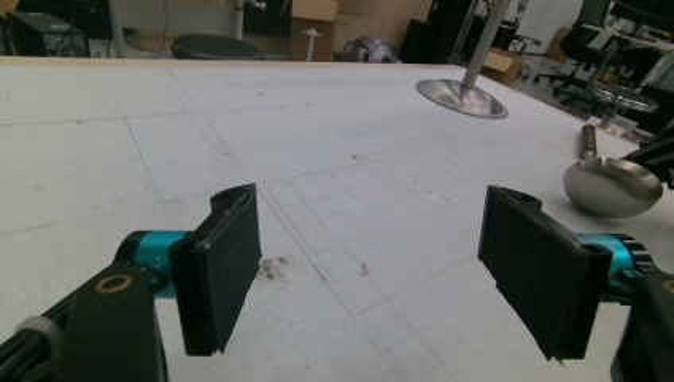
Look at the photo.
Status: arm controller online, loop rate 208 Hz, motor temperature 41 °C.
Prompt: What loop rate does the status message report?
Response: 208 Hz

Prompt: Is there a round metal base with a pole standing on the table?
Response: Yes, toward the back of the table.

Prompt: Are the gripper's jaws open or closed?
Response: The gripper's jaws are open, with a gap between them.

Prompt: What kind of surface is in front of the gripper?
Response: A white tabletop with faint drawn lines

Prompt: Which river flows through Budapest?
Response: The Danube

Prompt: For this image, determine the depth of the bowl at column 612, row 187. [m] Leave out the unit.
Response: 0.296

